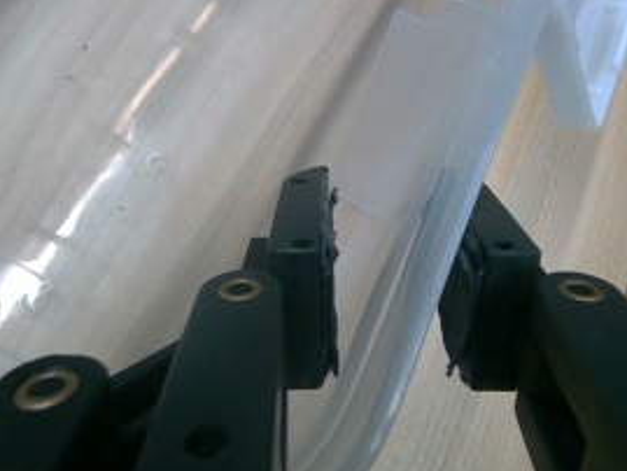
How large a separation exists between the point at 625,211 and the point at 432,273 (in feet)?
0.506

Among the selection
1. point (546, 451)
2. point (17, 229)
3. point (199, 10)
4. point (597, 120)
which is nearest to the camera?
point (546, 451)

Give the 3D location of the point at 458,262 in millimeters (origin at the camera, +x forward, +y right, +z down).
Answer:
(89, 26, 5)

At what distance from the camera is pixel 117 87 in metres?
0.181

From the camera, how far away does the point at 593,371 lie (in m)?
0.058

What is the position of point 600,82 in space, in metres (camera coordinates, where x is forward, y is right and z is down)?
(0.137, 0.081, -0.043)

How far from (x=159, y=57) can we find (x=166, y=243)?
0.231ft

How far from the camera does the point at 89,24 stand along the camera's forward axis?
18.6cm

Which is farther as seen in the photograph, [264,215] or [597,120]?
[264,215]

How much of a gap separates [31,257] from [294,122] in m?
0.097

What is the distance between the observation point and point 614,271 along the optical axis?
0.185 m

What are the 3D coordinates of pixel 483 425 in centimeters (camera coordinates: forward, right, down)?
(16.5, 5.6, 6.2)

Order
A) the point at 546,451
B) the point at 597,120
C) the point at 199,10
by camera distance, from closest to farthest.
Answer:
1. the point at 546,451
2. the point at 597,120
3. the point at 199,10

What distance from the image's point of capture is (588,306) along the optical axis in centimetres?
6.9

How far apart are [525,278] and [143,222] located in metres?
0.127

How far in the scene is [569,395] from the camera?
0.205ft

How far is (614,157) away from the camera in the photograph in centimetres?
19.9

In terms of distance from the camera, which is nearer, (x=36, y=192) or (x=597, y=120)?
(x=597, y=120)

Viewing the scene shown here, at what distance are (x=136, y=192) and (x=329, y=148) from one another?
6.8cm

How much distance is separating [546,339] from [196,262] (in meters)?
0.121

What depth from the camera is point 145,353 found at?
0.520 feet

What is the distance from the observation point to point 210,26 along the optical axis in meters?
0.192
